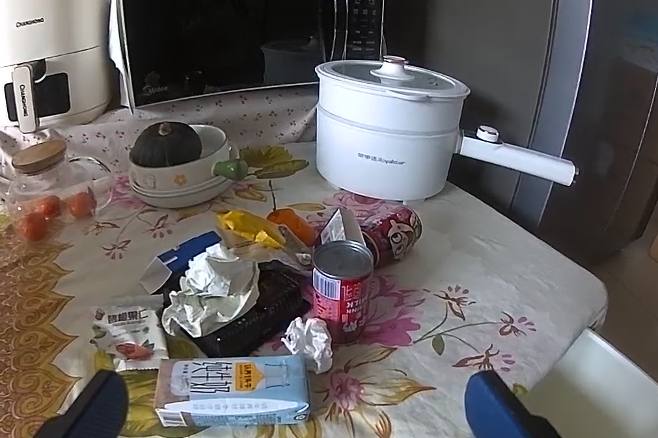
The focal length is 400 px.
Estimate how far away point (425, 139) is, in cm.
50.5
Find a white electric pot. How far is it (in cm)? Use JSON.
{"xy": [389, 138], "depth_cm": 50.5}
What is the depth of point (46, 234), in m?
0.504
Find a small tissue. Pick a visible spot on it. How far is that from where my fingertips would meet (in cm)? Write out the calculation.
Where the fingertips would meet: at (293, 365), depth: about 13.1 cm
Small tissue: at (306, 338), depth: about 33.4 cm
Forward = object depth - fingertip depth = 33.4 - 13.1 = 20.3 cm
Right of the fingertips: about 1.0 cm
Down from the fingertips: about 3.0 cm
Total distance = sqrt(forward^2 + right^2 + down^2) = sqrt(20.3^2 + 1.0^2 + 3.0^2) = 20.5 cm
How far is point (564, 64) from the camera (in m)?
0.465
